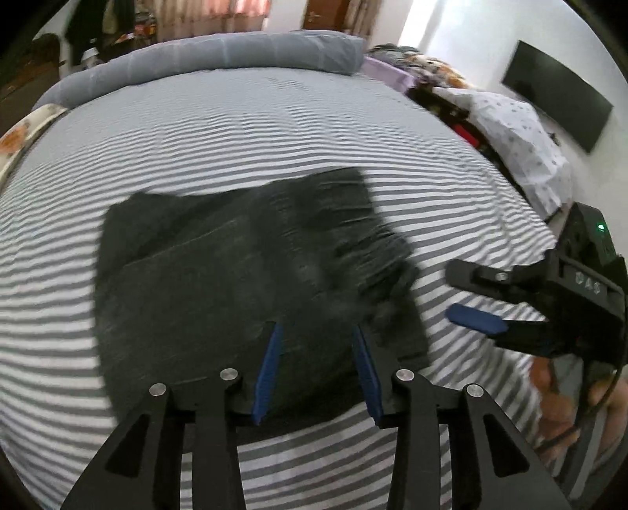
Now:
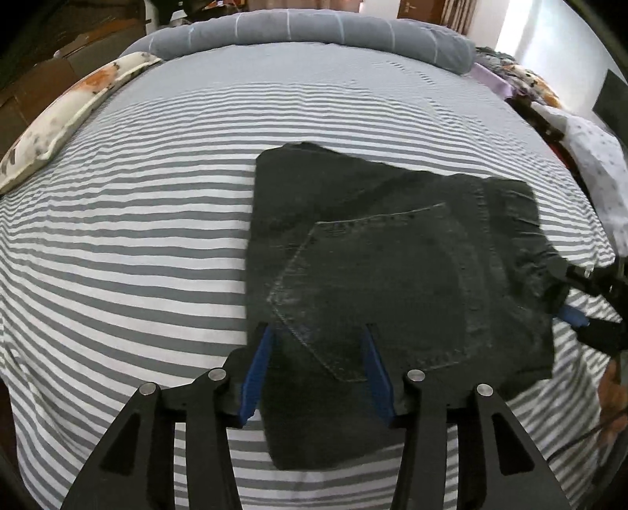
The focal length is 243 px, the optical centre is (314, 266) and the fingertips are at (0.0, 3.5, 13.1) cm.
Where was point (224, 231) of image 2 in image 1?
[85, 281]
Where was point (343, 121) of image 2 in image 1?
[189, 156]
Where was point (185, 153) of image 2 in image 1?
[66, 217]
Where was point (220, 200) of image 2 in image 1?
[84, 256]
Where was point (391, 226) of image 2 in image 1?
[182, 252]
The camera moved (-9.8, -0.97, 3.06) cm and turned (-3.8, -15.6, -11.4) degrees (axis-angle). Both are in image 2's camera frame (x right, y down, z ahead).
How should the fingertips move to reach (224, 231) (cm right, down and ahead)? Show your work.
Match in image 1: (85, 281)
Lens distortion: too large to triangulate
Depth by eye: about 17.1 cm
Right of the camera: about -6.7 cm
Down from the camera: about -2.6 cm
From the fingertips = (right, down, depth) - fingertips = (-6.7, -2.6, 17.1) - (0.0, 3.5, 13.1) = (-6.7, -6.1, 4.0) cm
Between the fingers? no
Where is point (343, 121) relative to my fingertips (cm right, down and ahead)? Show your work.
Match in image 1: (189, 156)
Lens distortion: too large to triangulate
Depth by eye: about 26.6 cm
Right of the camera: about 3.6 cm
Down from the camera: about -18.4 cm
From the fingertips = (right, down, depth) - fingertips = (3.6, -18.4, 26.6) - (0.0, 3.5, 13.1) = (3.6, -21.9, 13.5) cm
Between the fingers? no
